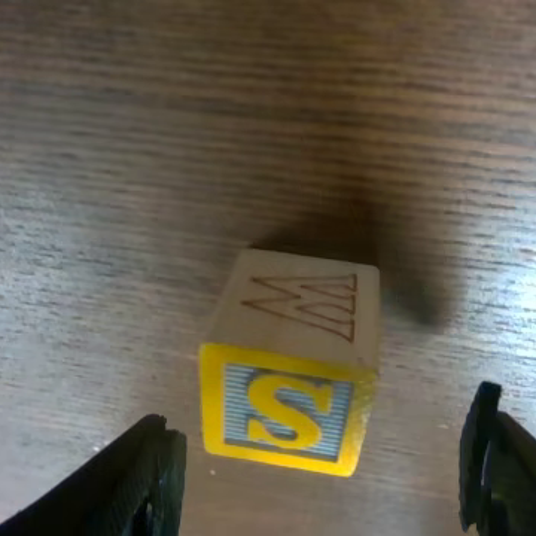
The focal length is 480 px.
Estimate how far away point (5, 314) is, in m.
0.126
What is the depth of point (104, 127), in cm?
9.5
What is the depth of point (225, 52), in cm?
8.4
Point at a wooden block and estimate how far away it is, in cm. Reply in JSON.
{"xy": [292, 343], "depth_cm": 8.2}
